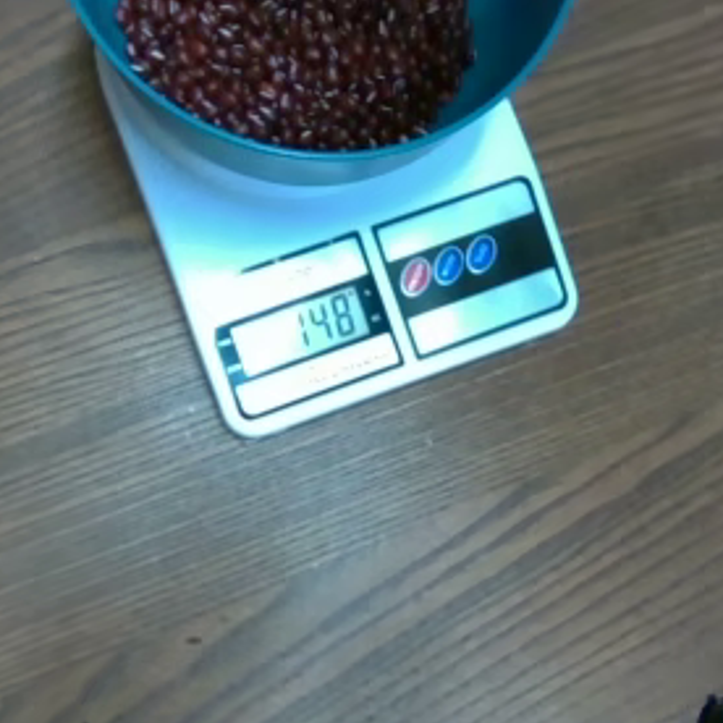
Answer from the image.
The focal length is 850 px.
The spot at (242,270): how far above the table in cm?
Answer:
It's 1.9 centimetres up.
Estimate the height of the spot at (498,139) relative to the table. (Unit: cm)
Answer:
It's 2.3 centimetres up.
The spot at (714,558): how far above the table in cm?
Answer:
Its height is 0.0 centimetres.
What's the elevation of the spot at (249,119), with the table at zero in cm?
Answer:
It's 5.7 centimetres up.
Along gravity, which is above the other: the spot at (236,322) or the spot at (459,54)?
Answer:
It's the spot at (459,54).
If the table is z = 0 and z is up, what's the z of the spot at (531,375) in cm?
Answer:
It's 0.0 centimetres up.
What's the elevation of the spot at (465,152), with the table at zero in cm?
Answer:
It's 2.3 centimetres up.
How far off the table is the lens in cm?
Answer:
The camera is at 34.3 centimetres.
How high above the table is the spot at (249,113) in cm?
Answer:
Its height is 5.7 centimetres.
